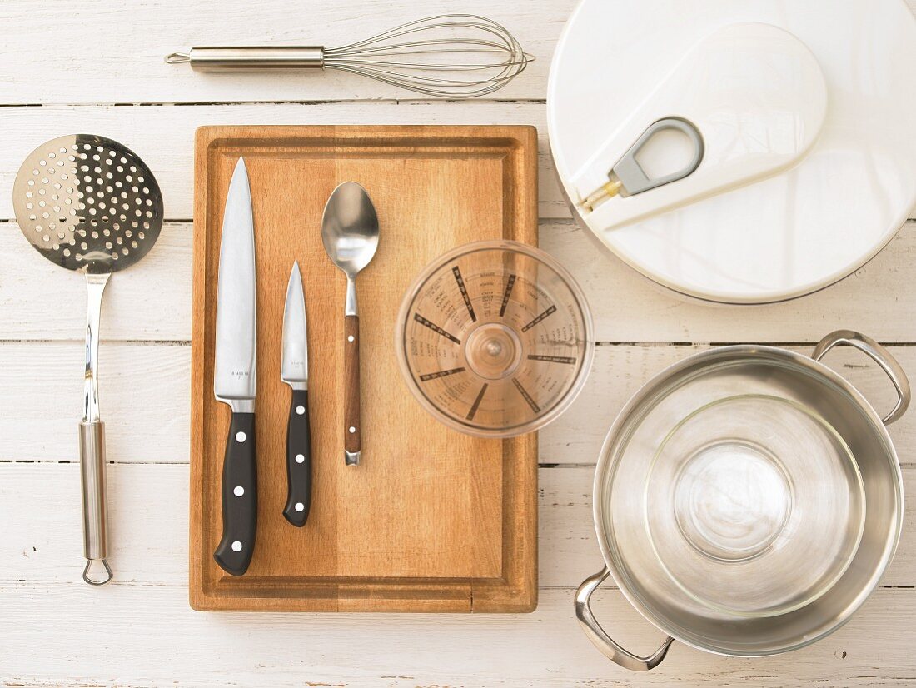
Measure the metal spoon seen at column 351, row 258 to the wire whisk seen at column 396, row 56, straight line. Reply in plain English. Measured in 3D, the distance from the metal spoon seen at column 351, row 258 to the wire whisk seen at column 396, row 56 is 17.5 centimetres.
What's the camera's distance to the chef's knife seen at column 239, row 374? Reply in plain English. The chef's knife seen at column 239, row 374 is at a depth of 69.8 centimetres.
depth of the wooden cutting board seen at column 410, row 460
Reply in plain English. The distance between the camera and the wooden cutting board seen at column 410, row 460 comes out to 71.2 centimetres.
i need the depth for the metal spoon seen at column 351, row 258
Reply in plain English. The metal spoon seen at column 351, row 258 has a depth from the camera of 70.4 centimetres.
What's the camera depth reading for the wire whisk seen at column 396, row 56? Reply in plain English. Looking through the camera, the wire whisk seen at column 396, row 56 is about 73.1 centimetres away.
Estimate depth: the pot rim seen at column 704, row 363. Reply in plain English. As far as I can tell, the pot rim seen at column 704, row 363 is 67.4 centimetres from the camera.
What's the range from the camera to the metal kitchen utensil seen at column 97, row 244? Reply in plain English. The estimated depth of the metal kitchen utensil seen at column 97, row 244 from the camera is 72.1 centimetres.
